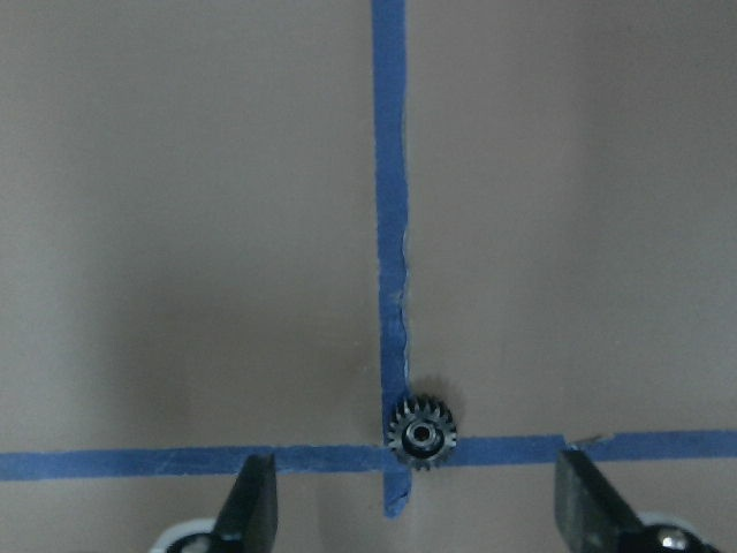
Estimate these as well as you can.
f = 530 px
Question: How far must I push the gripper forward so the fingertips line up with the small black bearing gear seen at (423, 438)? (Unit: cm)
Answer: 1.1 cm

